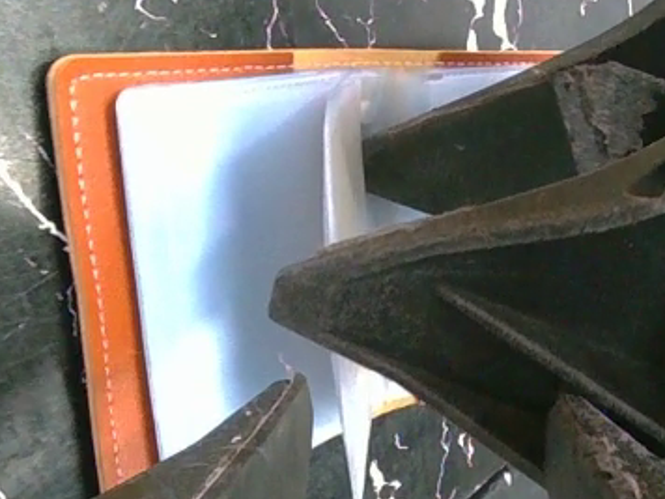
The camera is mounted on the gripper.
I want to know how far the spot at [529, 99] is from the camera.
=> 18.6cm
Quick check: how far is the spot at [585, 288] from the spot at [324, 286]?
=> 4.8cm
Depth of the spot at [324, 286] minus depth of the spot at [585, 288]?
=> 2.0cm
